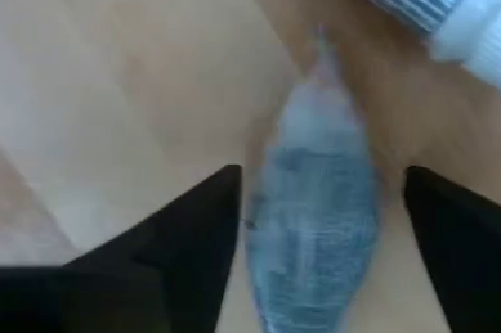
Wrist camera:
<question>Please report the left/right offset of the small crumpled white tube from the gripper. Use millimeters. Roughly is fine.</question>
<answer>left 5 mm</answer>
